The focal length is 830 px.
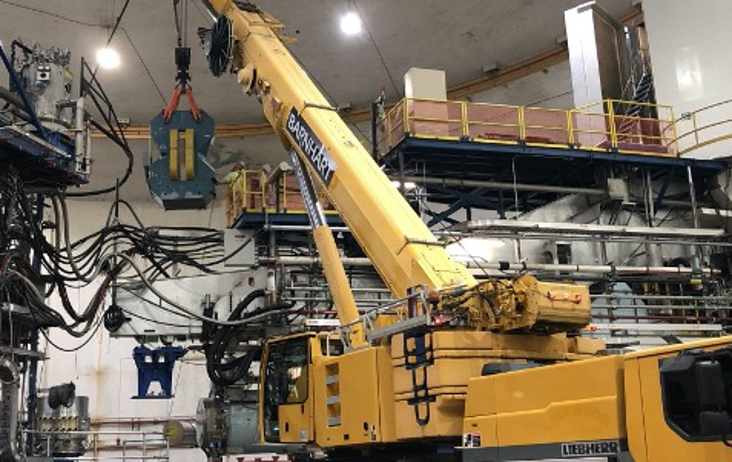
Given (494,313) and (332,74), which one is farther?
(332,74)

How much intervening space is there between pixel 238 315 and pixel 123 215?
600 inches

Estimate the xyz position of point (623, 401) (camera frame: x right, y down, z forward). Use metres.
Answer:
(1.97, 1.31, 6.48)

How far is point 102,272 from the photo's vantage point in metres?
15.5

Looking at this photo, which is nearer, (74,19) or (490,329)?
(490,329)

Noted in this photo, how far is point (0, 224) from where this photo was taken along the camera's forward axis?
1283cm

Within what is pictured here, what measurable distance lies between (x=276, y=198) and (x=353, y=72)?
9.18 metres

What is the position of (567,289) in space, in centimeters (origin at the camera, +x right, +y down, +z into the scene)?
(196, 57, 826)

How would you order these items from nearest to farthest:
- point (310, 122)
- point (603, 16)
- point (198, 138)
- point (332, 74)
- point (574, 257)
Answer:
point (310, 122)
point (198, 138)
point (574, 257)
point (603, 16)
point (332, 74)

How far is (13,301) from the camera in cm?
1252

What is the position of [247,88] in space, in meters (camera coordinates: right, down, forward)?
(-1.85, -2.23, 12.90)

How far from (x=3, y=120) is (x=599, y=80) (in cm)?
1378

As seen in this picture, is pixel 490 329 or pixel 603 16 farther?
pixel 603 16

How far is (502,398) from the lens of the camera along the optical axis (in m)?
7.37

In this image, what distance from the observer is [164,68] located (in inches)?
981

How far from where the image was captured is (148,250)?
1621cm

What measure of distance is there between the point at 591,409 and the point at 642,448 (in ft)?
1.74

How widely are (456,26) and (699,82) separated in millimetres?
7642

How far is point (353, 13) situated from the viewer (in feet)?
75.7

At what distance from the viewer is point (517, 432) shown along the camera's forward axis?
7135 mm

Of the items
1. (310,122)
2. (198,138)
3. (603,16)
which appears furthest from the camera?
(603,16)

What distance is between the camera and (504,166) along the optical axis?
18.4m

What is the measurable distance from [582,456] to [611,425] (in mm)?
339
